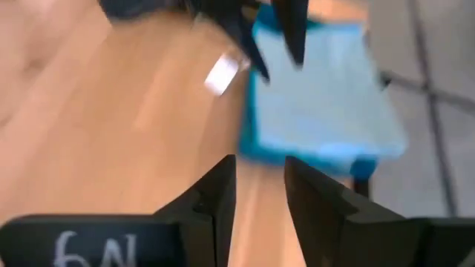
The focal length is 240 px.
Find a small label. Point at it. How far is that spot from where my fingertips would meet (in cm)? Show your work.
Where the fingertips would meet: pixel (261, 174), depth ≈ 10.9 cm
Small label: pixel (225, 70), depth ≈ 40.5 cm
Ahead = object depth - fingertip depth = 40.5 - 10.9 = 29.6 cm
Right of the fingertips ≈ -3.1 cm
Down from the fingertips ≈ -12.4 cm
Total distance = √(ahead² + right² + down²) = √(29.6² + (-3.1)² + (-12.4)²) = 32.2 cm
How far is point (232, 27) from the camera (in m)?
0.154
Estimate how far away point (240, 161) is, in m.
0.344
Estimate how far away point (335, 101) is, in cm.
30.7
